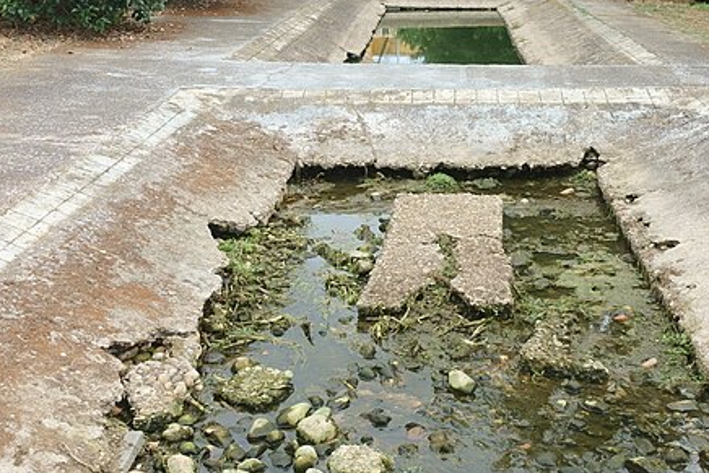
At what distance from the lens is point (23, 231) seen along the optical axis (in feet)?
22.8

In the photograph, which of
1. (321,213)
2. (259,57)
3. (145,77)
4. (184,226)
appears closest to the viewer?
(184,226)

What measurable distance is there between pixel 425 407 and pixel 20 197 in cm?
331

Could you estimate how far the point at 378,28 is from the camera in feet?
82.1

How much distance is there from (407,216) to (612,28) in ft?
33.0

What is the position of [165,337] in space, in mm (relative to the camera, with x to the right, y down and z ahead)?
(-1198, 639, 6683)

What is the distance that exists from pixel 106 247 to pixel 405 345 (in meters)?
2.19

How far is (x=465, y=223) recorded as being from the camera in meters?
8.88

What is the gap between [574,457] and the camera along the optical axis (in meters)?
5.60

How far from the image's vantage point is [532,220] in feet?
31.7

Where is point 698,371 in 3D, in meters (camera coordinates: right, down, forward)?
(2.22, 0.88, 6.45)

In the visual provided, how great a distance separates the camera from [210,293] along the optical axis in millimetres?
7472

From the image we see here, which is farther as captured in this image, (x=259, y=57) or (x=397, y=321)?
(x=259, y=57)

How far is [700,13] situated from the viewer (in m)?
20.2

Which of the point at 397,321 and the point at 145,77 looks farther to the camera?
the point at 145,77

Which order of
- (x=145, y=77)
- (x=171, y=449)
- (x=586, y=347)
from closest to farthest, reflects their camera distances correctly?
(x=171, y=449) < (x=586, y=347) < (x=145, y=77)

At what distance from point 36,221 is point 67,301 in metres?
0.98

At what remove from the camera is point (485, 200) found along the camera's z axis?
31.3ft

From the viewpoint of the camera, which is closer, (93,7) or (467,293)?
(467,293)

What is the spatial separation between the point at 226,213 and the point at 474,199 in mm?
2316

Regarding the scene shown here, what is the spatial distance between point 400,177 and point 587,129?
218cm

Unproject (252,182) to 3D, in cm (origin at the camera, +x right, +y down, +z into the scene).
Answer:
(-97, -52, 999)

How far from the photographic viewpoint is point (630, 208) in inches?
368
